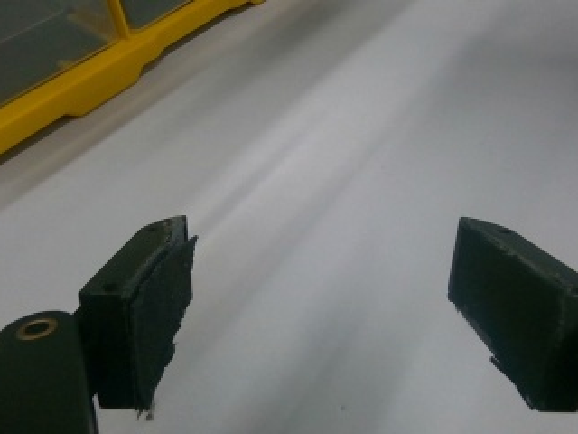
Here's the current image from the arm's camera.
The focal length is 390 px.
the surface at (468, 396) depth value ... 0.169 m
the surface at (450, 217) depth value ... 0.222 m
the surface at (551, 333) depth value ... 0.071 m
the surface at (271, 132) depth value ... 0.261 m
the surface at (139, 255) depth value ... 0.079 m
the surface at (161, 76) depth value ... 0.294 m
